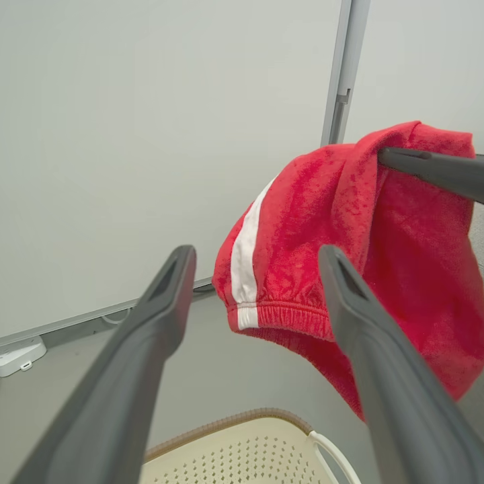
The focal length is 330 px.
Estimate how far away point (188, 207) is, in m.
0.672
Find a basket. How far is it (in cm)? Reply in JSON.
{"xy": [257, 446], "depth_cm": 44.6}
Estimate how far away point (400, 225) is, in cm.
19.3
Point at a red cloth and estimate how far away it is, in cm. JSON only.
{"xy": [338, 200], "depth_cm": 19.5}
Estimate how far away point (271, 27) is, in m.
0.592
